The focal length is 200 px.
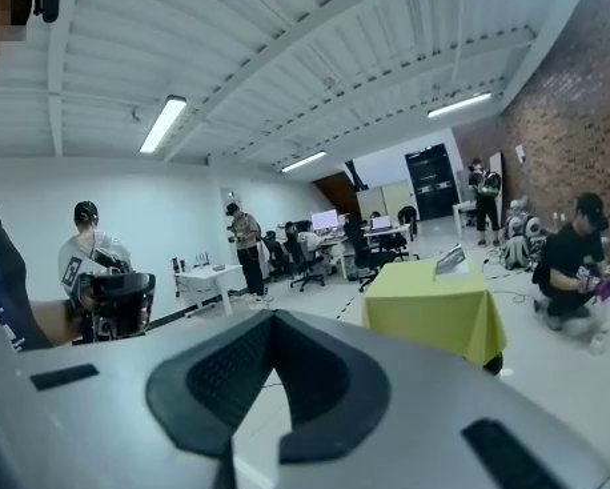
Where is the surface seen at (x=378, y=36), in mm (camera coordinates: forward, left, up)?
(1471, -918, 2195)

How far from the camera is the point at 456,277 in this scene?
97.7 centimetres

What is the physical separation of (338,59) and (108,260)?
9.747 feet

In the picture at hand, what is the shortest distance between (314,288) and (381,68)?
361.3 cm

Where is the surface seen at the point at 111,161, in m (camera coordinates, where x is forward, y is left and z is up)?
(2.130, 3.062, 1.223)

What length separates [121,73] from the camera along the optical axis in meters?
1.03

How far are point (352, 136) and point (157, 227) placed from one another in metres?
4.47

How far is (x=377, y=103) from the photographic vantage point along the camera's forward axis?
3.07m

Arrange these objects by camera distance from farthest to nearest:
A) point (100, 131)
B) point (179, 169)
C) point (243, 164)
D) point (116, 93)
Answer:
point (243, 164) > point (179, 169) > point (100, 131) > point (116, 93)

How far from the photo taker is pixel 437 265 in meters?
1.15

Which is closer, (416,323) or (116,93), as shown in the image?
(416,323)

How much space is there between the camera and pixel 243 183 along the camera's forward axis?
14.017 feet

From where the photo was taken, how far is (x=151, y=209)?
8.821 ft

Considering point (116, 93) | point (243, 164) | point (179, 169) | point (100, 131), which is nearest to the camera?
point (116, 93)

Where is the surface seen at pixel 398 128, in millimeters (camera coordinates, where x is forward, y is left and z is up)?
(4019, -2247, 2565)

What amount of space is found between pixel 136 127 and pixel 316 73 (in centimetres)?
263.8

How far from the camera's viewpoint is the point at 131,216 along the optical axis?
7.912 feet

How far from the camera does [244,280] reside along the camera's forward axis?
4.08m

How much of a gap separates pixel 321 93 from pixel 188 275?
335.5 cm

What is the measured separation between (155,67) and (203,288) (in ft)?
11.15

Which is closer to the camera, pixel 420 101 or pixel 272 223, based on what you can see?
pixel 420 101

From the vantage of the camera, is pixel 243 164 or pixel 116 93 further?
pixel 243 164

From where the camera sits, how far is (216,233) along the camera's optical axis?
369.6 cm
